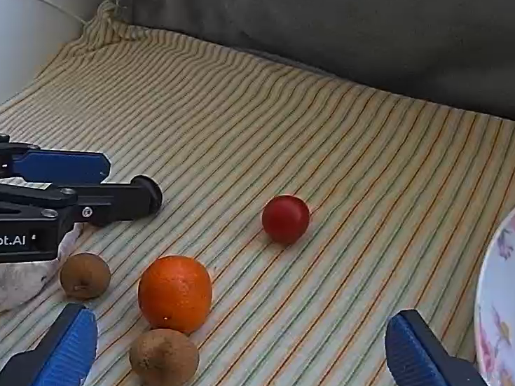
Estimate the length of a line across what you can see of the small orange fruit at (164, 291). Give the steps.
Real size ≈ 3.4 cm
Edge pixels: (138, 287), (211, 299)
Apparent size = √((211 − 138)² + (299 − 287)²) = 74 px
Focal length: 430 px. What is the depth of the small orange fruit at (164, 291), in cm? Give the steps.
Depth = focal length × real size / apparent size = 430 × 3.4 / 74 = 19.8 cm
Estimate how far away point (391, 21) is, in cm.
26.6
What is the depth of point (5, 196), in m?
0.161
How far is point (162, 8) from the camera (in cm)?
40.0
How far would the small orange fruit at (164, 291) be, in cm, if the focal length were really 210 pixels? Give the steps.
Depth = focal length × real size / apparent size = 210 × 3.4 / 74 = 9.6 cm
